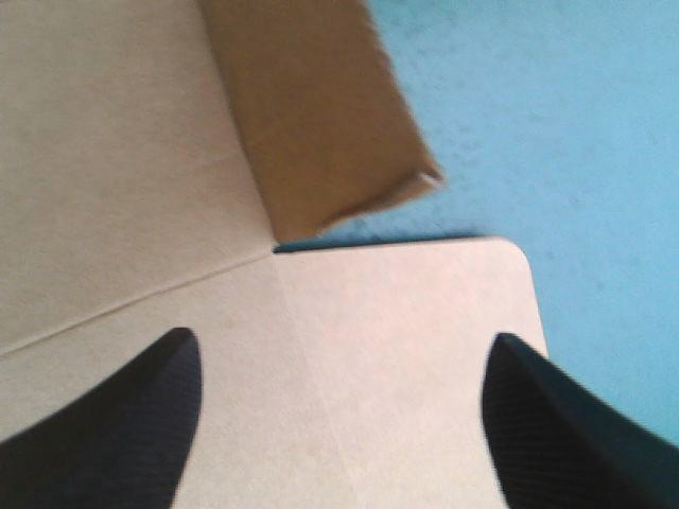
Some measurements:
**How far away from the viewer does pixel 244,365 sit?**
19.3 cm.

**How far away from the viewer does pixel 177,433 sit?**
10.5 cm.

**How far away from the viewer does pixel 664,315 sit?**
26.3 cm.

